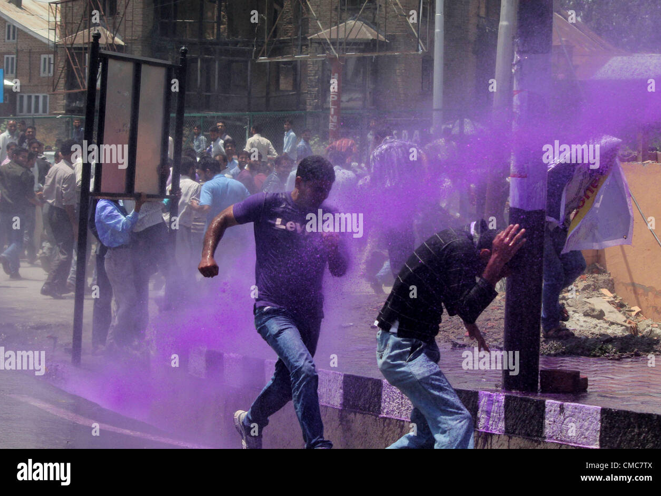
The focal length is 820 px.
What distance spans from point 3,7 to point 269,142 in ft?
98.0

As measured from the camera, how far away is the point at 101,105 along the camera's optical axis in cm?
662

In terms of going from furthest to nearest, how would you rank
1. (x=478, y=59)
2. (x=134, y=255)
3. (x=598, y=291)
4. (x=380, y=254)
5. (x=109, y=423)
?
(x=478, y=59) > (x=380, y=254) > (x=598, y=291) > (x=134, y=255) > (x=109, y=423)

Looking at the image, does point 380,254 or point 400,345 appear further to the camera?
point 380,254

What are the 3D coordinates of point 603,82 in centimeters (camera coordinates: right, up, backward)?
(332, 202, -998)

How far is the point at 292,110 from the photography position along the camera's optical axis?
2968 cm

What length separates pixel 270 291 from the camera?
16.1 ft

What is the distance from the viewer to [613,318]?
8.40m

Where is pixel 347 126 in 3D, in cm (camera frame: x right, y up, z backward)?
(44, 311, -2109)

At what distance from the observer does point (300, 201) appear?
196 inches

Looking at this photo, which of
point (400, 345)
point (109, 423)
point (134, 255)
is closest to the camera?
point (400, 345)

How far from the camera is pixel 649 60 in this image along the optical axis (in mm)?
9950

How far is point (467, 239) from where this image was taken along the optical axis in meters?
4.17

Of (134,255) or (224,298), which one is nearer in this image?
(134,255)

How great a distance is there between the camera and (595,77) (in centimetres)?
1032

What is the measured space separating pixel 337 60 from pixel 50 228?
9259 mm

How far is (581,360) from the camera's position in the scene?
6635mm

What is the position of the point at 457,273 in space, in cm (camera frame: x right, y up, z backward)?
(64, -13, -415)

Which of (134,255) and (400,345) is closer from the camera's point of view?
(400,345)

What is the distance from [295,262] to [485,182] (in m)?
6.93

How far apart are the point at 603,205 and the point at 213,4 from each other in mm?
25551

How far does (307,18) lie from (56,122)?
31.2 feet

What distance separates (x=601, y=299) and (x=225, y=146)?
20.8 ft
